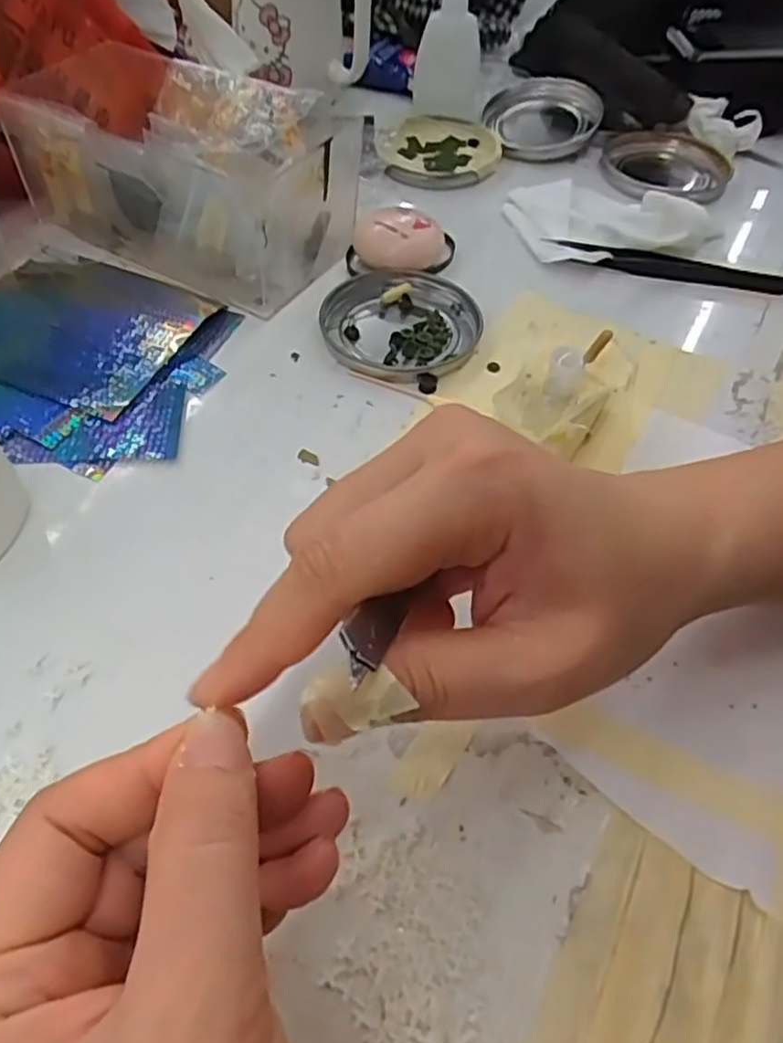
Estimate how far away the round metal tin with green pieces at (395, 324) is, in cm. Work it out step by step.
Endpoints: (318, 325), (483, 325)
Real span ~ 8.3 cm
Apparent span = 483 - 318 = 165 px
Focal length ~ 720 px
Distance from the camera = focal length * real span / apparent span = 720 * 8.3 / 165 = 36.2 cm
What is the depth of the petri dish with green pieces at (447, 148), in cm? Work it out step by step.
Endpoints: (376, 146), (500, 160)
Real span ~ 8.2 cm
Apparent span = sqrt((500 - 376)**2 + (160 - 146)**2) = 125 px
Distance from the camera = focal length * real span / apparent span = 720 * 8.2 / 125 = 47.2 cm
